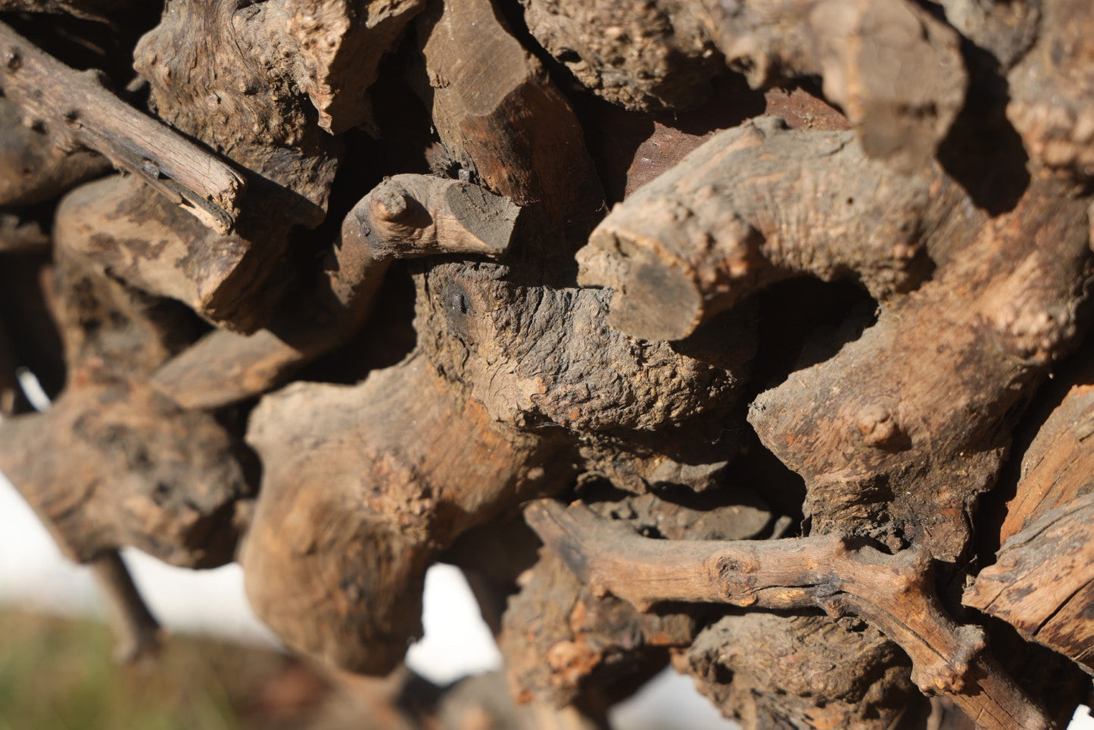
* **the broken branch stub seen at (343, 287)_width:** 2.9cm
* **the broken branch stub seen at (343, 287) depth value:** 56.1cm
